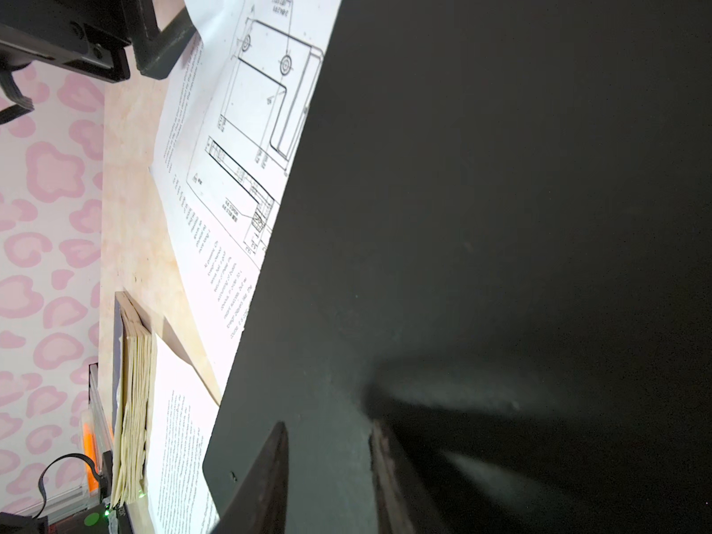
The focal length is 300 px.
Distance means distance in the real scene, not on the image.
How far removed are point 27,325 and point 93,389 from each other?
0.16 meters

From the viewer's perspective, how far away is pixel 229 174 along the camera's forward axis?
0.17 meters

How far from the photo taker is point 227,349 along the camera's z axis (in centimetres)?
17.2

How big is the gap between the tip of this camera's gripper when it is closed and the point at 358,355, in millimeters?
26

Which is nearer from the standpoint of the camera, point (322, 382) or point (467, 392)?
point (467, 392)

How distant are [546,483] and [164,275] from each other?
277 mm

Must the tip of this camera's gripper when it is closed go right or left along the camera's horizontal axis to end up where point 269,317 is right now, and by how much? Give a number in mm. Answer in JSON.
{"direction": "left", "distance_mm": 32}

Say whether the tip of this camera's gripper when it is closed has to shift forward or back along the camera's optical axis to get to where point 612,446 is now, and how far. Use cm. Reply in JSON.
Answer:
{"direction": "back", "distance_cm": 3.1}

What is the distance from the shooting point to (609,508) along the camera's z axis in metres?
0.06

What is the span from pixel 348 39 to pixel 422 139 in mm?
49

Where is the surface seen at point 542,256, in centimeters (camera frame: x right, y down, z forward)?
(4.0, -0.2, 6.9)

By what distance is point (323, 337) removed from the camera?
11.5cm

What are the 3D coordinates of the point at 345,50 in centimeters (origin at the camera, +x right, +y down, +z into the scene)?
(-0.4, -7.2, 10.6)

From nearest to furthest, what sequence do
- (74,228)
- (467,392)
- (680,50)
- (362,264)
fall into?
(680,50) → (467,392) → (362,264) → (74,228)

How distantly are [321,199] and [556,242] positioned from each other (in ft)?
0.25

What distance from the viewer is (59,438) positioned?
0.56 metres

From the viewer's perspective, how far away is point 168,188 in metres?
0.23

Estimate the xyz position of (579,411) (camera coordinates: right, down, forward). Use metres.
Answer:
(0.045, 0.028, 0.066)

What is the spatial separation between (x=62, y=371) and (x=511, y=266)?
0.80 meters

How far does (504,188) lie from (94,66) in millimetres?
240

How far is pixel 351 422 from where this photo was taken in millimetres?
107

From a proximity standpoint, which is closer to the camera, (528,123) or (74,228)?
(528,123)

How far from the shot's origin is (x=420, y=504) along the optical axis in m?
0.06

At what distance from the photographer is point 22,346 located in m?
0.48

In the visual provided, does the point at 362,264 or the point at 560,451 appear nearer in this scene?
the point at 560,451

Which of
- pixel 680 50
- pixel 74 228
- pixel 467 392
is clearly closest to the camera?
pixel 680 50

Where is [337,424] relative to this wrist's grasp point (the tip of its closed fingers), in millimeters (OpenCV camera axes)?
(2, 4, 17)
